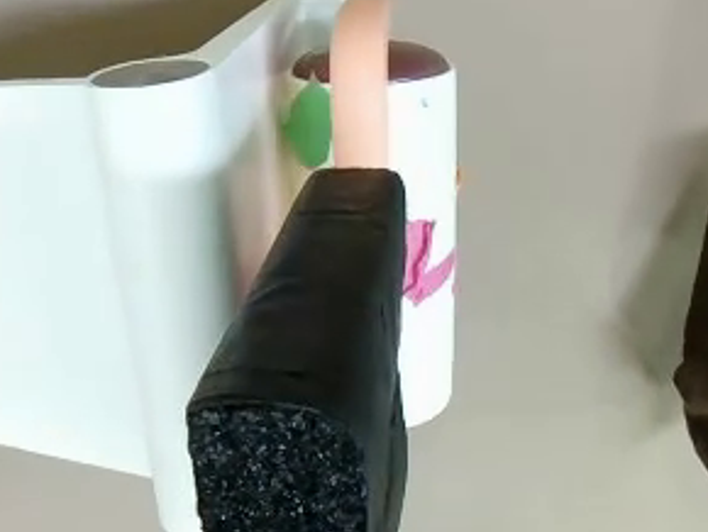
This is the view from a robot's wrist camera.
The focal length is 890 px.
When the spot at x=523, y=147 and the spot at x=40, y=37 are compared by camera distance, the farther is the spot at x=523, y=147.
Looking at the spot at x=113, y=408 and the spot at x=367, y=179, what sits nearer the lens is the spot at x=367, y=179.
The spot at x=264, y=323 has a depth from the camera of 105 mm.
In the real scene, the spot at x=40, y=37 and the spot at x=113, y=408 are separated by 100 mm, point to point.
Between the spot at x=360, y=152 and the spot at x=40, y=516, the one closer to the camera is the spot at x=360, y=152.
